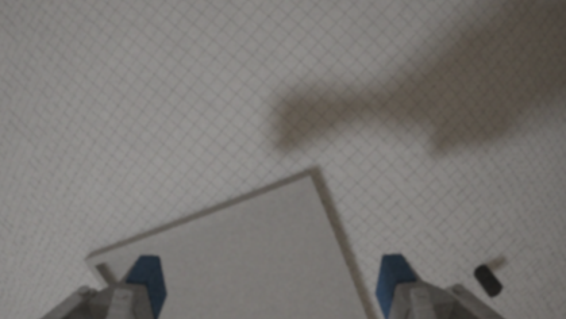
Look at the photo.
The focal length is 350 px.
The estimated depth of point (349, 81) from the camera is 8 inches.
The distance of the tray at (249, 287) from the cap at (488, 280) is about 8 inches.
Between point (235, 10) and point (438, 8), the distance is 5 inches.
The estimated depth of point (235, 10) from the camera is 8 inches.
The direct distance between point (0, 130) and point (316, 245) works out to 10 inches.
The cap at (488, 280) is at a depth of 9 inches.
